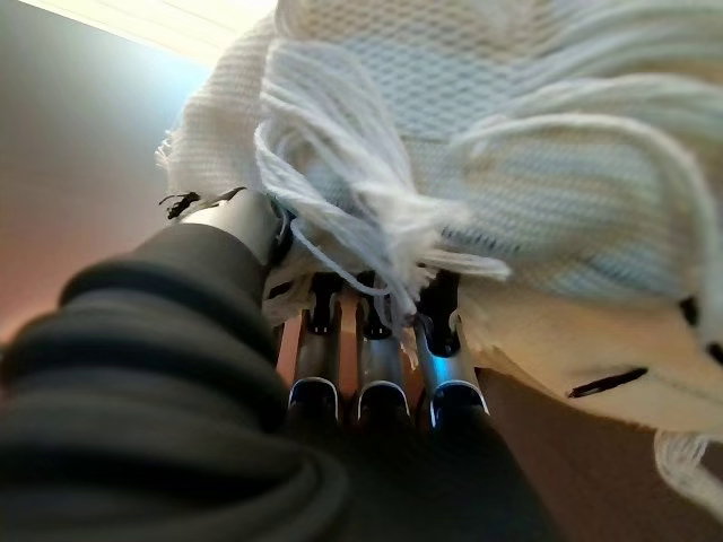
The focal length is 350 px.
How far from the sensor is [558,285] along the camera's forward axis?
0.084m

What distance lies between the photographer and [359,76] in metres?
0.080

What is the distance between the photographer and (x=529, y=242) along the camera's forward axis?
0.078m

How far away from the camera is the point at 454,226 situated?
81 mm

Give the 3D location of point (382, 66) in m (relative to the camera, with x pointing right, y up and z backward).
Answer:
(0.010, 0.042, -0.078)

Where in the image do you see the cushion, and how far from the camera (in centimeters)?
(531, 147), 7.3 centimeters

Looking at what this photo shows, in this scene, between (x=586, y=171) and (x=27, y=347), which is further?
(x=586, y=171)

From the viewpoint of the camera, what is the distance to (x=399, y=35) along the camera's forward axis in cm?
7.6

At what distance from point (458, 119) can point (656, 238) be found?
0.047 meters

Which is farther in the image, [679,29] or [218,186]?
[218,186]

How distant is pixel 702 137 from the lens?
6.3 cm

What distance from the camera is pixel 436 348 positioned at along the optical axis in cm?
10.0

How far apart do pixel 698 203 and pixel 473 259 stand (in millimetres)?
40

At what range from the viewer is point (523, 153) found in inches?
2.92

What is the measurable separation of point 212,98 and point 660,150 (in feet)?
0.325

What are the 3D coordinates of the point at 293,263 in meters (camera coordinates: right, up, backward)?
(-0.012, -0.003, -0.098)

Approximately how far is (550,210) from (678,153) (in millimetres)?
22
